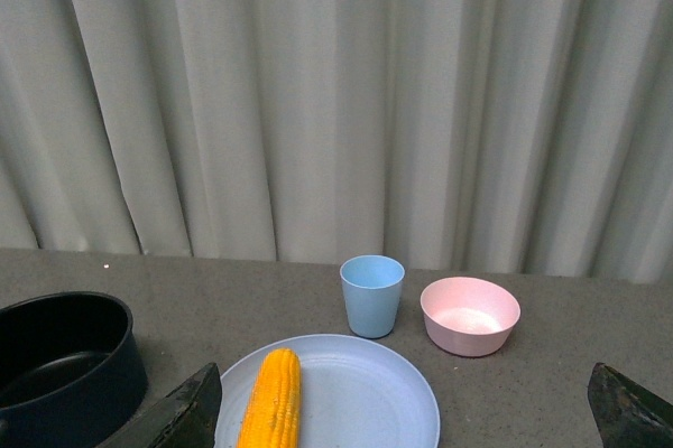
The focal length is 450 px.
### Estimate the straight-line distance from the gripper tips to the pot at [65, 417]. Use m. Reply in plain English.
Measured from the fingertips, the pot at [65, 417] is 0.401 m away.

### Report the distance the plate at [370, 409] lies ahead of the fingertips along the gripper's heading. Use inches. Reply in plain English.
The forward offset of the plate at [370, 409] from the gripper's fingertips along the approach axis is 9.8 in.

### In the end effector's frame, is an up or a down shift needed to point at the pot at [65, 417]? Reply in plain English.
For pointing at the pot at [65, 417], the required vertical shift in the gripper's own frame is down.

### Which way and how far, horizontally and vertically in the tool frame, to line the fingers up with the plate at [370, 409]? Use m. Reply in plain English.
To line the gripper up with the plate at [370, 409] in its own frame, it should move 0.002 m right and 0.276 m down.

